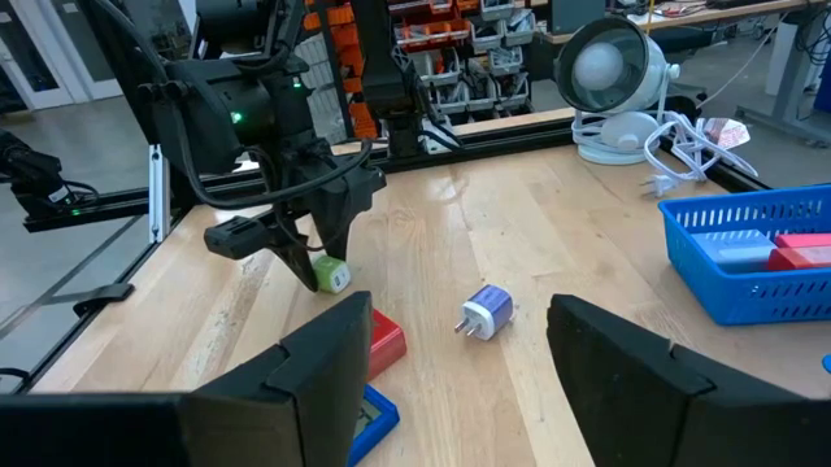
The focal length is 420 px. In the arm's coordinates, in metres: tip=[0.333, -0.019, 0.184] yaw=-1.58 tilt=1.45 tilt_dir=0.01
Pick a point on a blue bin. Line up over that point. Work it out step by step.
Blue bin: pixel (760, 297)
Spot straight below the gripper: below the picture
Offset right in the picture: about 0.210 m
Offset up in the picture: about 0.150 m
Picture right, in the arm's axes = (cos(yaw), sin(yaw)) = (cos(-1.58), sin(-1.58)) = (-0.009, -1.000)
Picture up, in the arm's axes = (-sin(yaw), cos(yaw)) = (1.000, -0.009)
Move = offset right * picture right + offset up * picture up = 0.210 * (-0.009, -1.000) + 0.150 * (1.000, -0.009) = (0.148, -0.211) m
New position = tip + move = (0.333, -0.019) + (0.148, -0.211) = (0.481, -0.230) m
Distance to move = sqrt(0.148^2 + (-0.211)^2) = 0.258 m
Lined up to begin with (within 0.02 m)? 0.258 >= 0.02, so no
